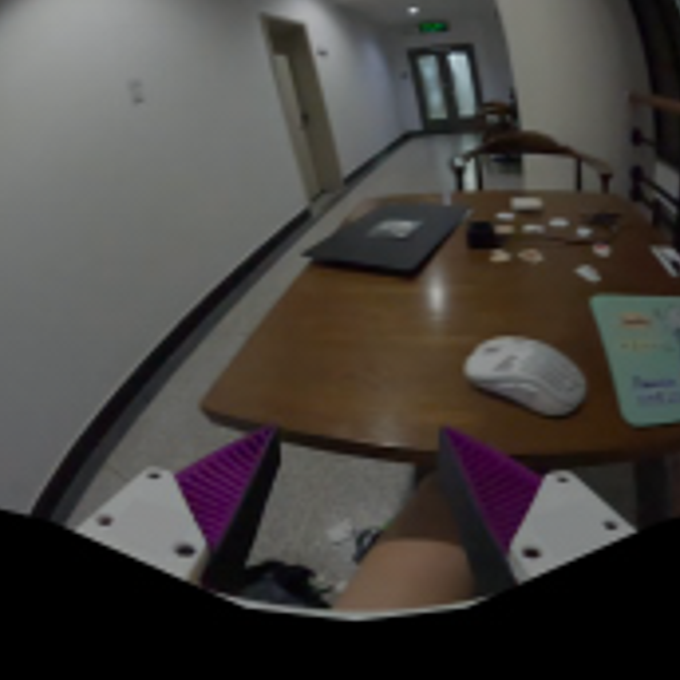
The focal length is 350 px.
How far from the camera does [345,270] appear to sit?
575 mm

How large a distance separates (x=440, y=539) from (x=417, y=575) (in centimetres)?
5.9

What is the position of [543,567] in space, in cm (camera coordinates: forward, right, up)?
(5.7, 4.7, -5.6)

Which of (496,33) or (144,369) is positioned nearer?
(144,369)

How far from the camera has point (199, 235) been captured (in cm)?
202.4

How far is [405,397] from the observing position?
13.29 inches

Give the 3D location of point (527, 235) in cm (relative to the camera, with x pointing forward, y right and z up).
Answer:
(53.5, 33.7, 18.2)

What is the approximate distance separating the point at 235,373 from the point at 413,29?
23.589 ft

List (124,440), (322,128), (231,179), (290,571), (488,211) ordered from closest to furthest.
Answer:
(488,211)
(290,571)
(124,440)
(231,179)
(322,128)

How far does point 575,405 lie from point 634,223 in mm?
544

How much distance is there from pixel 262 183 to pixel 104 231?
4.816ft

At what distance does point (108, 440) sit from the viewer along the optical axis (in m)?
1.447

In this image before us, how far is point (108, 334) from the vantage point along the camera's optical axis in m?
1.494

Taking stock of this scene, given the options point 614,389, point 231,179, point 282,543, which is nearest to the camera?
point 614,389

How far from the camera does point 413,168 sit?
4105 mm

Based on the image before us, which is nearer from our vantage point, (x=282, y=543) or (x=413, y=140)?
(x=282, y=543)

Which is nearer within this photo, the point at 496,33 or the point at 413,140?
the point at 496,33

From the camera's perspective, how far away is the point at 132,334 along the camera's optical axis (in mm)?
1645

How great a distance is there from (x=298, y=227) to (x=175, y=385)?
1.942m

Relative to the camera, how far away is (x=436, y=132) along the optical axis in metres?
5.793

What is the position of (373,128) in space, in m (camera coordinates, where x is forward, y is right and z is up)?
(4.536, 0.485, 3.192)

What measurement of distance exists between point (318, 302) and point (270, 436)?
1.274 ft

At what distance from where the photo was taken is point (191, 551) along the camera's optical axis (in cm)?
7.1
